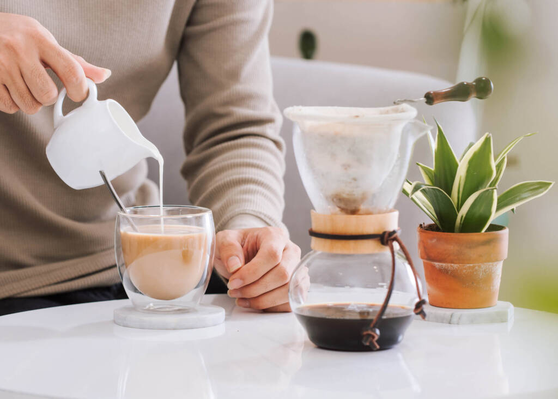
Prompt: Jaw opening for the white ceramic pitcher?
a) 19.2 centimeters
b) 9.6 centimeters
Response: b)

Prompt: Jaw opening for the double-walled glass cup?
a) 4.4 centimeters
b) 8.9 centimeters
c) 6.3 centimeters
Response: b)

Prompt: If you measured the glass coffee carafe with a tape, what would you get along its longest side?
a) 19.9 centimeters
b) 10.5 centimeters
c) 37.6 centimeters
Response: a)

Prompt: Estimate the distance that separates the double-walled glass cup located at <164, 256> and the glass coffee carafe located at <355, 227>.
a) 6.8 centimeters
b) 18.5 centimeters
c) 11.2 centimeters
d) 30.7 centimeters
Response: b)

